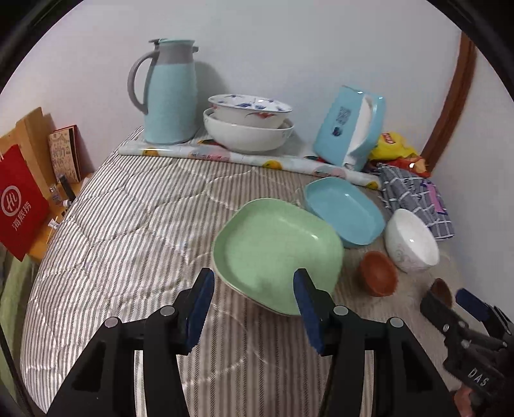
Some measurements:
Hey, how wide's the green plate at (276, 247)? I'd estimate 14.2 cm.
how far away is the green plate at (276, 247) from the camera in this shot Looks like 24.7 cm.
